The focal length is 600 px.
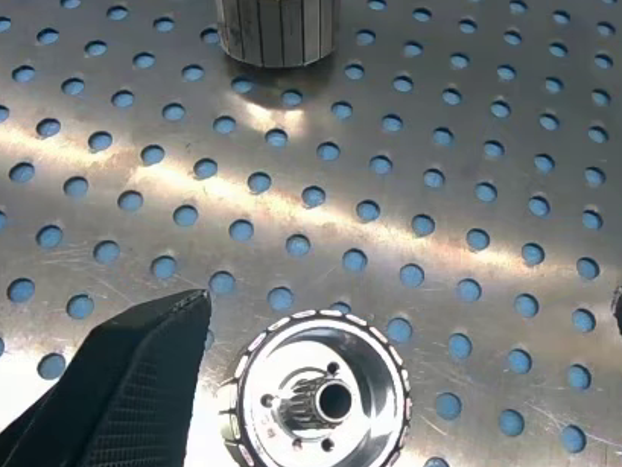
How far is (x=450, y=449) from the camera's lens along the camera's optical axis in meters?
0.151

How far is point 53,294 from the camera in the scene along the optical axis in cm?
16.3

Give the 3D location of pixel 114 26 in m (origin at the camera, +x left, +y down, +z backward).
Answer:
(0.067, -0.071, -0.208)

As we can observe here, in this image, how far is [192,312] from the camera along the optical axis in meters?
0.095

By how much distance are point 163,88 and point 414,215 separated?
9.1cm

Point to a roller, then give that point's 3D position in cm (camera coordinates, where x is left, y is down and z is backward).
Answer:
(321, 402), at (-0.2, 3.5, -12.3)

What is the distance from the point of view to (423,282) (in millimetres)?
172

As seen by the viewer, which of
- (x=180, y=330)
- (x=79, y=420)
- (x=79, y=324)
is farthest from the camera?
(x=79, y=324)

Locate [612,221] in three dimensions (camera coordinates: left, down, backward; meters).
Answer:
(-0.096, -0.004, -0.186)

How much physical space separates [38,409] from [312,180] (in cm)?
12.7

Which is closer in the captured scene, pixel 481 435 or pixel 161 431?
pixel 161 431

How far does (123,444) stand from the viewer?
69 mm

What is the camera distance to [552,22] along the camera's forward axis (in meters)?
0.225

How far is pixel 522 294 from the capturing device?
0.172m

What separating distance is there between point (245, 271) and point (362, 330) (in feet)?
0.148

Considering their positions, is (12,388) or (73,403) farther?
(12,388)

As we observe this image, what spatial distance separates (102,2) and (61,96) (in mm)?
43

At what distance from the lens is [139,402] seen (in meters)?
0.073
